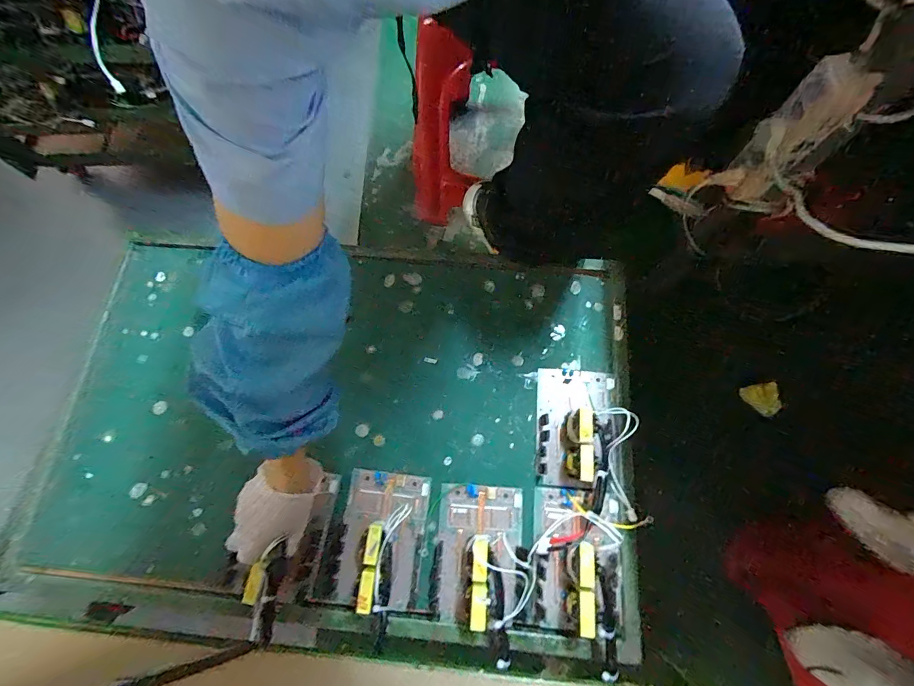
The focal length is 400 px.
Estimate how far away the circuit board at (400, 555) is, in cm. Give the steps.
Endpoints: (374, 470), (351, 608)
Actual size: about 18.1 cm
Apparent size = sqrt((374 - 351)^2 + (608 - 470)^2) = 140 px
Distance from the camera = focal length * actual size / apparent size = 400 * 18.1 / 140 = 51.7 cm
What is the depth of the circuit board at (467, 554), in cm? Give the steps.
Endpoints: (483, 485), (471, 632)
Actual size: about 18.5 cm
Apparent size = sqrt((483 - 471)^2 + (632 - 485)^2) = 147 px
Distance from the camera = focal length * actual size / apparent size = 400 * 18.5 / 147 = 50.3 cm
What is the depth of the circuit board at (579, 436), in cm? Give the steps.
Endpoints: (576, 370), (567, 488)
Actual size: about 16.4 cm
Apparent size = sqrt((576 - 567)^2 + (488 - 370)^2) = 118 px
Distance from the camera = focal length * actual size / apparent size = 400 * 16.4 / 118 = 55.6 cm
